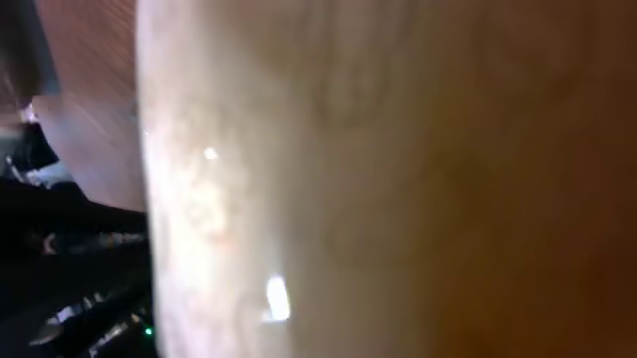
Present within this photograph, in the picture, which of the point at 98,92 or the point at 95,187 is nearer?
the point at 98,92

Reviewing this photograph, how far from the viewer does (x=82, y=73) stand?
1.025ft

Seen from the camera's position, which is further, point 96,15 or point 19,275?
point 96,15

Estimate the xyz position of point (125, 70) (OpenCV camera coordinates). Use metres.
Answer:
(-0.137, -0.078, 0.232)

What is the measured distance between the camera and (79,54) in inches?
11.65

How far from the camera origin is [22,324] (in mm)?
101

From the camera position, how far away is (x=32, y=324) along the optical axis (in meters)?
0.104

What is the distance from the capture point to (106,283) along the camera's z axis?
13.1 centimetres

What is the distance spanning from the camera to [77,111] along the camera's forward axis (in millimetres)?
387

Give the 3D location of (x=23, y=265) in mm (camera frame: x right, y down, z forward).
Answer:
(-103, 31, 113)

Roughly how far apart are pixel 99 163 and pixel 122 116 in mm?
177

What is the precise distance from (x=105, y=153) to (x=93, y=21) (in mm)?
170

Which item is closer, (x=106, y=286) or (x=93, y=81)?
(x=106, y=286)

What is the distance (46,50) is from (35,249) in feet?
1.170

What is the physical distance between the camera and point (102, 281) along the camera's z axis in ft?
0.425

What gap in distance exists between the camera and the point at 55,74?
1.268 ft

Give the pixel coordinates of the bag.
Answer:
(348, 179)

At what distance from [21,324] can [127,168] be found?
24.9 centimetres
